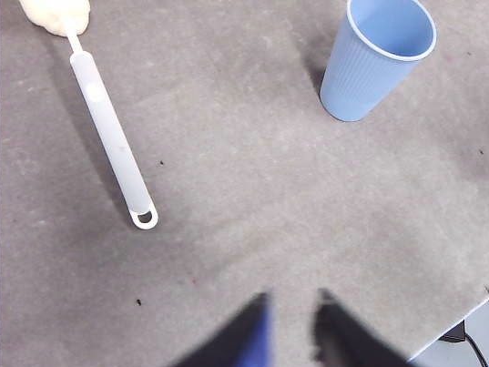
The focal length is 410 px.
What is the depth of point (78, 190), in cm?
33.2
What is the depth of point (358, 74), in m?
0.365
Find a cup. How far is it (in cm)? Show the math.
Pixel: (377, 59)
Endpoints: (333, 45), (411, 70)
Apparent size = √((411 − 333)² + (70 − 45)²) = 82 px
Real size ≈ 7.1 cm
Depth = focal length × real size ÷ apparent size = 410 × 7.1 ÷ 82 = 35.5 cm
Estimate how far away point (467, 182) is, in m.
0.448
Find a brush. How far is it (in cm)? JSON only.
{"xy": [107, 123], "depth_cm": 34.1}
